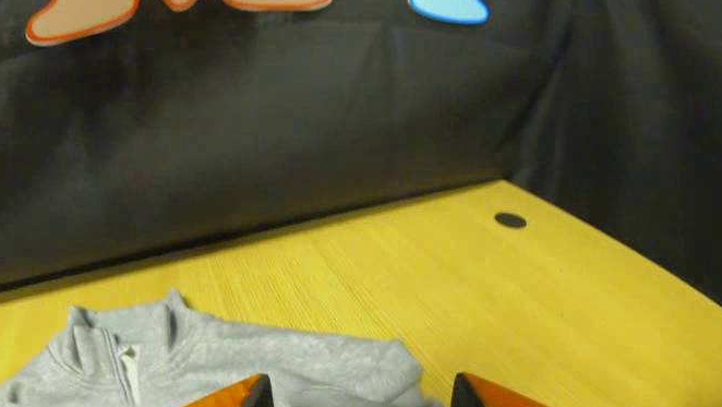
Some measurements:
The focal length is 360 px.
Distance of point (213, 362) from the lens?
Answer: 243 mm
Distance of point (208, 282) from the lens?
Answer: 369 mm
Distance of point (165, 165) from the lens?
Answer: 352 mm
